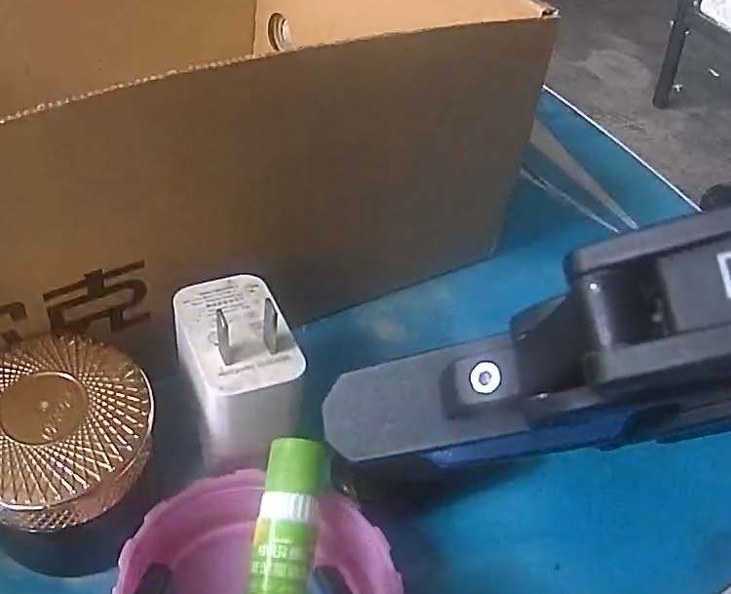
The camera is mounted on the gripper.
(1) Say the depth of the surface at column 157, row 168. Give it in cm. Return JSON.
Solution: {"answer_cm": 18.5}
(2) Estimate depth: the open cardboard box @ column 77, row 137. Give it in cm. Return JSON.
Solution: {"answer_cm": 16.4}
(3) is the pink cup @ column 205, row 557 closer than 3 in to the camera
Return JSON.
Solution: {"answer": false}
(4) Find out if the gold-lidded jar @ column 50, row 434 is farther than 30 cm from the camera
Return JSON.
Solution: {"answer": false}
